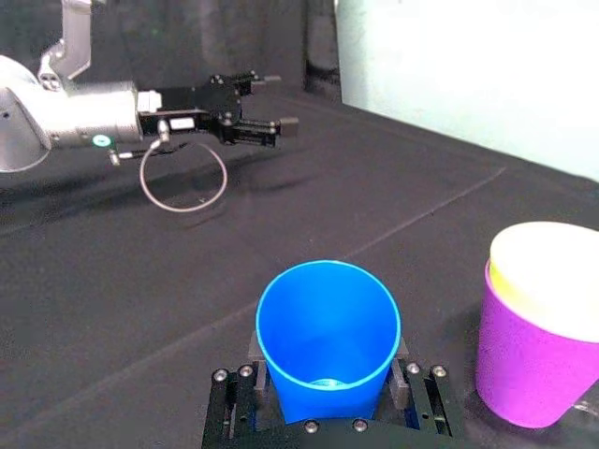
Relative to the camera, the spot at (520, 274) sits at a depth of 6.1 inches.
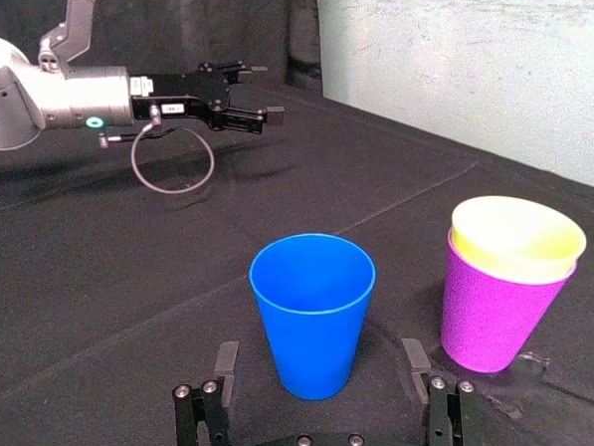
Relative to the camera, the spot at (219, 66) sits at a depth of 17.2 inches.
